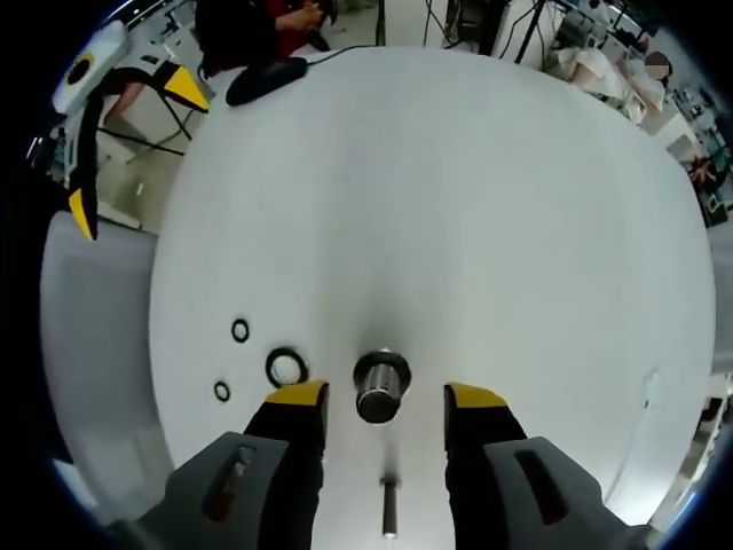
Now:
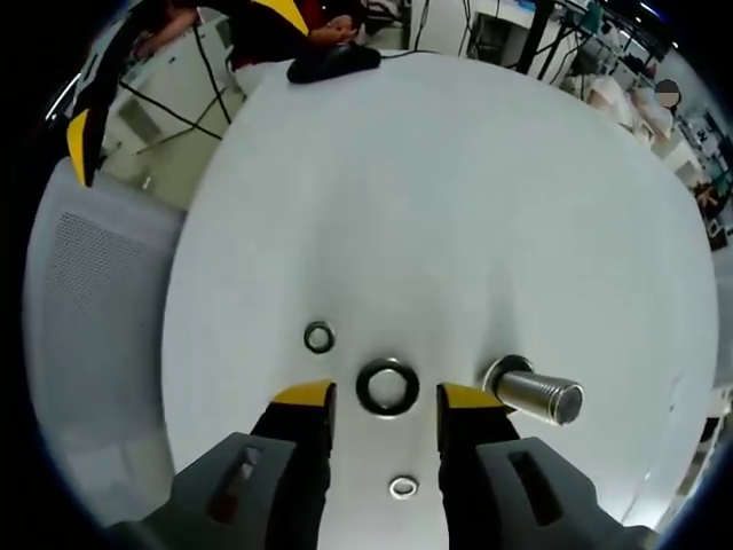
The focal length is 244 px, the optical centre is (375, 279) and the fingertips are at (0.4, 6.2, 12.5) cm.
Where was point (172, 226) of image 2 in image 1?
[149, 251]
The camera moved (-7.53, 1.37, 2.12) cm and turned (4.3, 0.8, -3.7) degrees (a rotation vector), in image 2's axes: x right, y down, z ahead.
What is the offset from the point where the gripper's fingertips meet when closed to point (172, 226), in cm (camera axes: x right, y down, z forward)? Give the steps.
In image 1: (149, 251)
Lens distortion: too large to triangulate
Estimated depth ~ 16.2 cm
Right of the camera ~ -18.7 cm
Down from the camera ~ -4.9 cm
From the fingertips = (right, down, depth) - fingertips = (-18.7, -4.9, 16.2) - (0.4, 6.2, 12.5) = (-19.1, -11.1, 3.7) cm
Between the fingers? no
